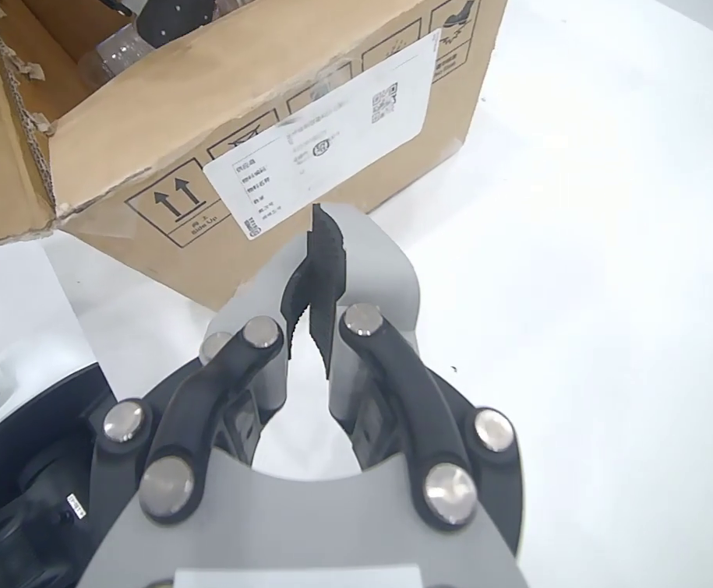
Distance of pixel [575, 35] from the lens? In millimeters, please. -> 321 millimetres
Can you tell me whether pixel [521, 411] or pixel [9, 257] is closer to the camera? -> pixel [521, 411]
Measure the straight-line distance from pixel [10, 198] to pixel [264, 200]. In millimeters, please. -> 107 millimetres
